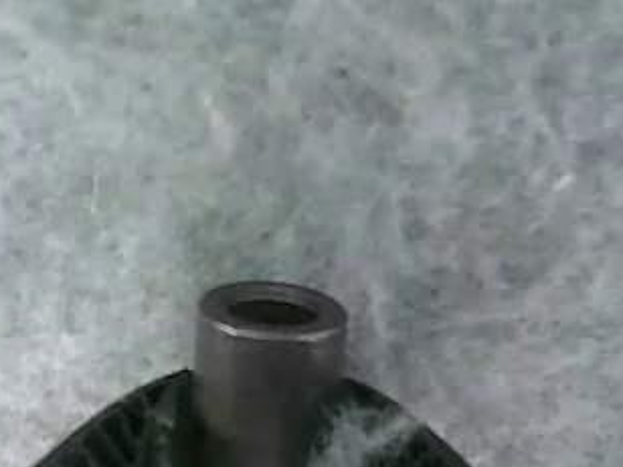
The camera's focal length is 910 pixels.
<question>Which one is more in the foreground, the upright dark sleeve at (268, 346) or pixel (130, 288)?</question>
<answer>The upright dark sleeve at (268, 346)</answer>
<question>i need the depth for pixel (532, 318)
[centimetres]</question>
<answer>12.8 centimetres</answer>
<question>How far from the camera would you say pixel (270, 176) is (centimetres)?</question>
<answer>12.6 centimetres</answer>
<question>Report the point-to-point distance between pixel (130, 288) and the upright dark sleeve at (268, 346). [centimetres]</question>
<answer>3.3 centimetres</answer>
<question>How far does pixel (567, 199) sit from pixel (270, 176) (centimetres)?</question>
<answer>4.1 centimetres</answer>
